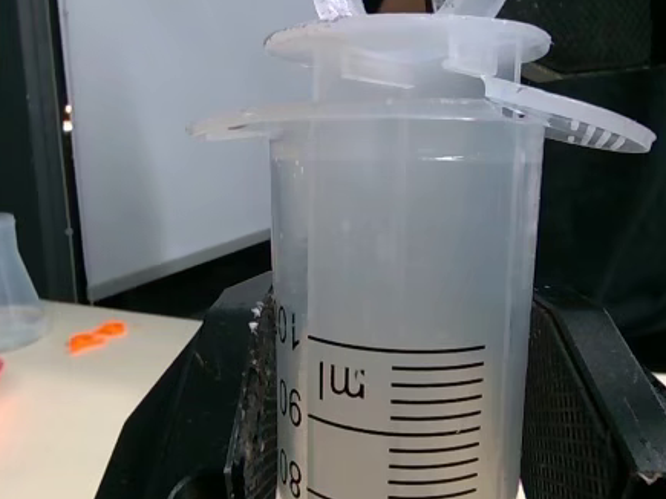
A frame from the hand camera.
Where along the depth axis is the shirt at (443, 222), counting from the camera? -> Not in view.
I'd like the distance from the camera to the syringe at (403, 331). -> 0.075 meters.
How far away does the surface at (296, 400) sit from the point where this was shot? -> 0.083 meters.
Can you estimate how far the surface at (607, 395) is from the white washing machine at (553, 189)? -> Not in view.
